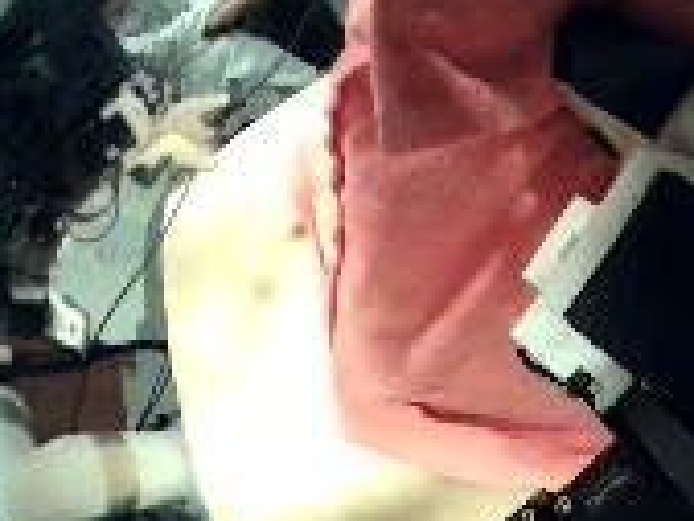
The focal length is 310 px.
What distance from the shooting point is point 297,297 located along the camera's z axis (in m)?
0.313

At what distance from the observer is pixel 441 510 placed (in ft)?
0.579

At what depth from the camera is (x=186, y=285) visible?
16.74 inches

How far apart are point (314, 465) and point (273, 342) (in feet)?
0.414

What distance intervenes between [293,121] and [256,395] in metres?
0.354

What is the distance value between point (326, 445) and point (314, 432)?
0.054 feet

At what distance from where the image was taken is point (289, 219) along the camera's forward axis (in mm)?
358

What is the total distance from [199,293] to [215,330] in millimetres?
68

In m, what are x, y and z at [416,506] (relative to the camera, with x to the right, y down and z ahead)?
(0.045, 0.190, 0.187)

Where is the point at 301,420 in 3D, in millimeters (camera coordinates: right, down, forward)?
(-48, 143, 264)

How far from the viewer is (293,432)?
0.867ft

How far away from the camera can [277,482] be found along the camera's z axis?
0.256 meters

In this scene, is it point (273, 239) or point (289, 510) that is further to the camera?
point (273, 239)

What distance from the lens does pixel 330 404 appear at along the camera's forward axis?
255 millimetres

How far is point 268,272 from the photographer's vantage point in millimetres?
345

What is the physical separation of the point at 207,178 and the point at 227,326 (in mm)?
265

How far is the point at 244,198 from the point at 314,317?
212 millimetres

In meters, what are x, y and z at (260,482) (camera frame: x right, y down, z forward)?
(-0.101, 0.215, 0.266)

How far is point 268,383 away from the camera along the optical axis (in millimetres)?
296

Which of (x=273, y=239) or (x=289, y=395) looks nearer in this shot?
(x=289, y=395)
